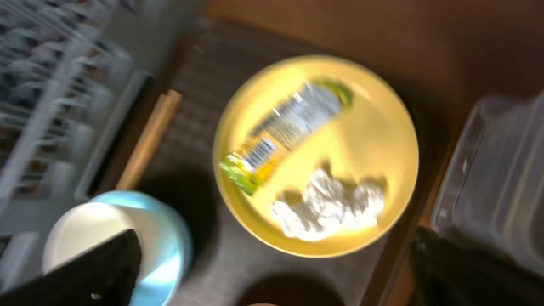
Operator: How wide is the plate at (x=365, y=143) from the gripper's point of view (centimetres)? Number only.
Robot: 19.1
